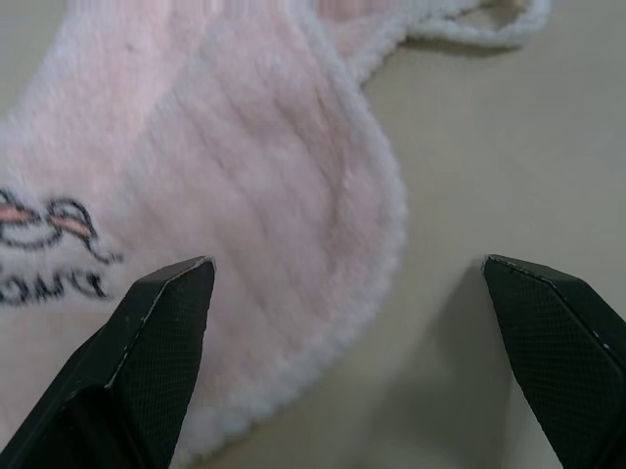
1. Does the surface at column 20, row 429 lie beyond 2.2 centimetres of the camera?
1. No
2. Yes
2
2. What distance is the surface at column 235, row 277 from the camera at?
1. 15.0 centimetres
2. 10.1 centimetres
2
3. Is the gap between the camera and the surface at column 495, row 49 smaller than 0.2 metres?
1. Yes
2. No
1
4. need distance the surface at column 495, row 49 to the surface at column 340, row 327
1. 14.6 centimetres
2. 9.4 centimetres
2
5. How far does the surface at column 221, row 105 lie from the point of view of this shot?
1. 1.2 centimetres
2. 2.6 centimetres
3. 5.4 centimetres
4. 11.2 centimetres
4
